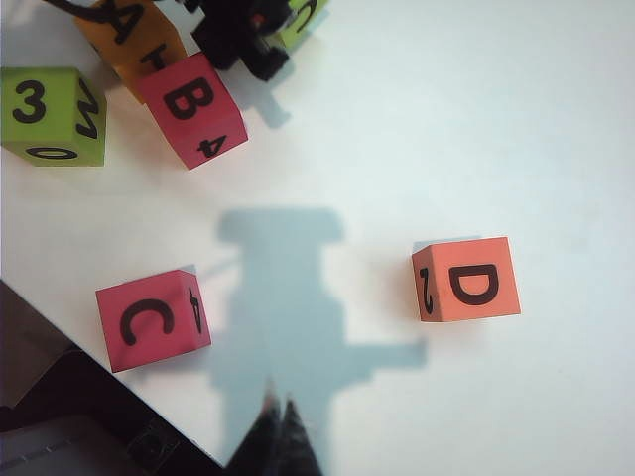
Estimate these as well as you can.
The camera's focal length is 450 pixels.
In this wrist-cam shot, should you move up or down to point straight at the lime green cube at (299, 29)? Up
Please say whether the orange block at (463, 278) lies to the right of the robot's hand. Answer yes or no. Yes
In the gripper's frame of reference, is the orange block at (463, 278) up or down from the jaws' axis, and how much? Down by 9.2 cm
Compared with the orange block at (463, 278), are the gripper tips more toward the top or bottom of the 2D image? Bottom
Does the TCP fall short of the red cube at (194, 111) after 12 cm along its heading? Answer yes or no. Yes
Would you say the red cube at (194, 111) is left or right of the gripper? Left
